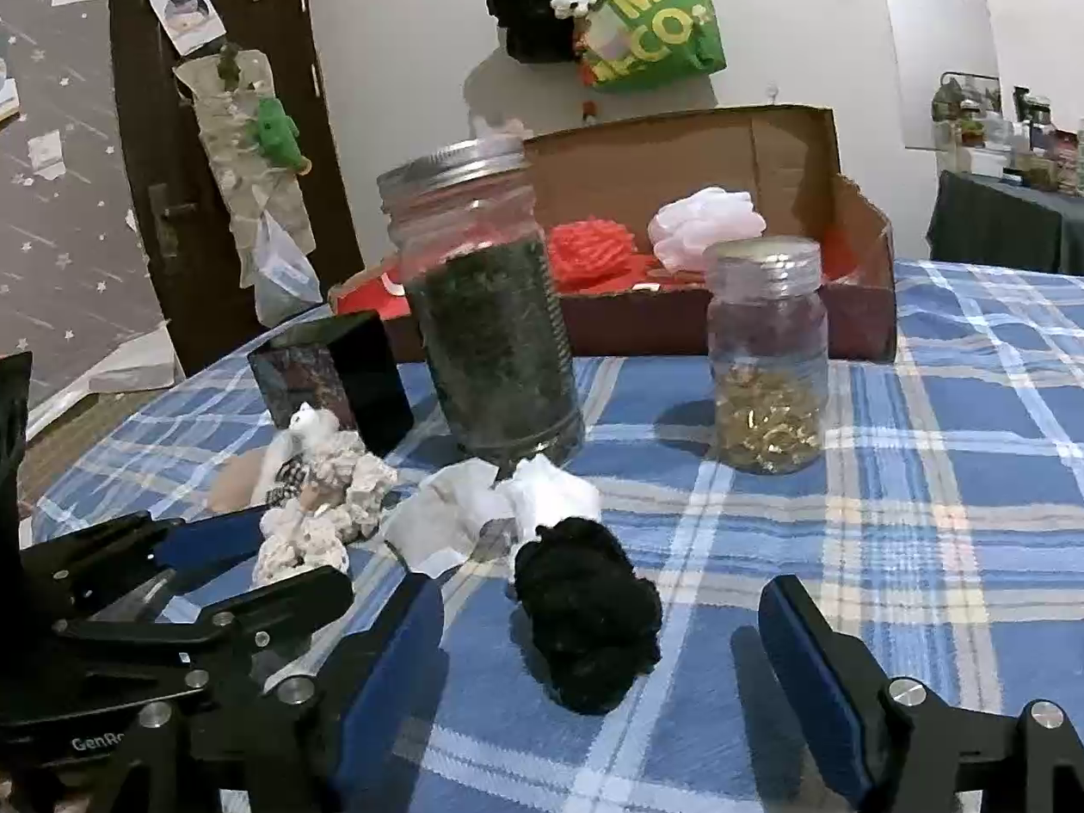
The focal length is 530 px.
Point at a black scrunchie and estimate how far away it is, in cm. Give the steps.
Pixel: (594, 618)
Edge pixels: (532, 638), (652, 584)
Apparent size = √((652 - 532)² + (638 - 584)²) = 132 px
True size ≈ 3.0 cm
Distance = focal length · true size / apparent size = 530 · 3.0 / 132 = 12.0 cm
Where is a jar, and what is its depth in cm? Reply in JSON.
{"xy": [461, 207], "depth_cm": 16.0}
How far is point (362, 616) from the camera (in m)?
0.155
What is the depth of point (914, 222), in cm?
111.7
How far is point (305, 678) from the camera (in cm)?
7.1
